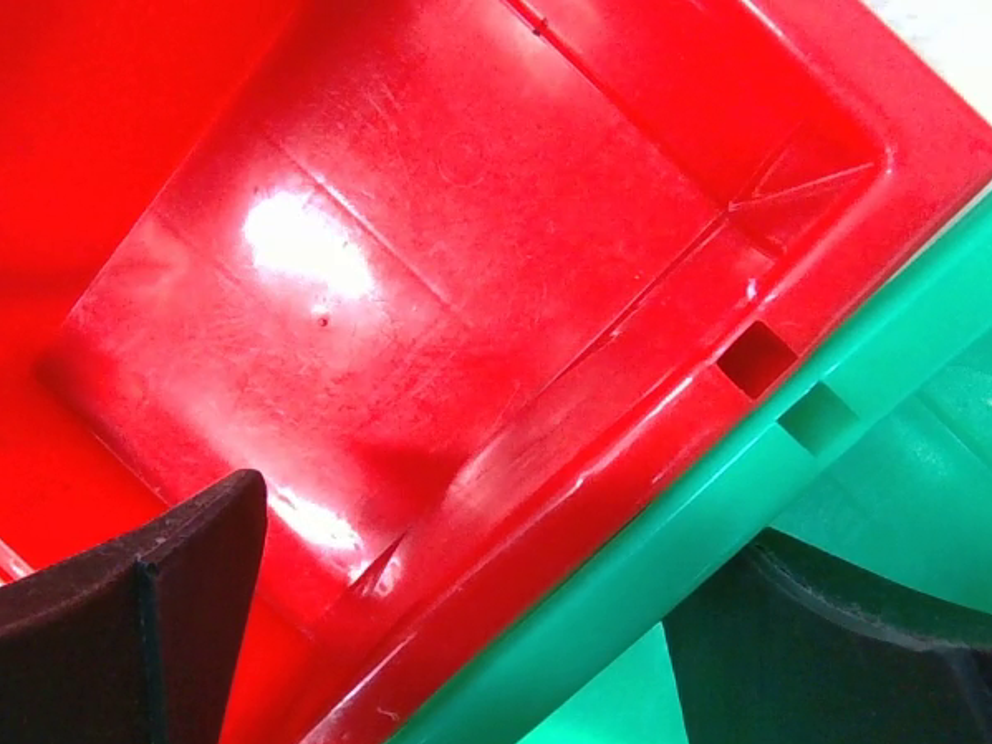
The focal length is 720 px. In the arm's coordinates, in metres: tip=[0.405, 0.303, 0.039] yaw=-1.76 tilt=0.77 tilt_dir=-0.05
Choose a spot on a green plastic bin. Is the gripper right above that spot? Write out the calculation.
Green plastic bin: at (941, 454)
Where the gripper would land: (464, 463)
Gap right in the picture ≈ 0.105 m
Gap up in the picture ≈ 0.005 m
Picture right, in the arm's axes = (cos(yaw), sin(yaw)) = (cos(-1.76), sin(-1.76)) = (-0.188, -0.982)
Picture up, in the arm's axes = (-sin(yaw), cos(yaw)) = (0.982, -0.188)
Move = gap right × picture right + gap up × picture up = 0.105 × (-0.188, -0.982) + 0.005 × (0.982, -0.188) = (-0.015, -0.104) m
Target = tip + move = (0.405, 0.303) + (-0.015, -0.104) = (0.390, 0.199) m
Distance to move = √((-0.015)² + (-0.104)²) = 0.105 m
Lined up (within 0.02 m)? 0.105 ≥ 0.02, so no
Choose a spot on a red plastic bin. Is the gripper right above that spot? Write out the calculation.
Red plastic bin: at (522, 219)
Where the gripper would land: (464, 463)
Gap right in the picture ≈ 0.013 m
Gap up in the picture ≈ 0.055 m
Picture right, in the arm's axes = (cos(yaw), sin(yaw)) = (cos(-1.76), sin(-1.76)) = (-0.188, -0.982)
Picture up, in the arm's axes = (-sin(yaw), cos(yaw)) = (0.982, -0.188)
Move = gap right × picture right + gap up × picture up = 0.013 × (-0.188, -0.982) + 0.055 × (0.982, -0.188) = (0.052, -0.023) m
Target = tip + move = (0.405, 0.303) + (0.052, -0.023) = (0.457, 0.280) m
Distance to move = √(0.052² + (-0.023)²) = 0.057 m
Lined up (within 0.02 m)? 0.057 ≥ 0.02, so no
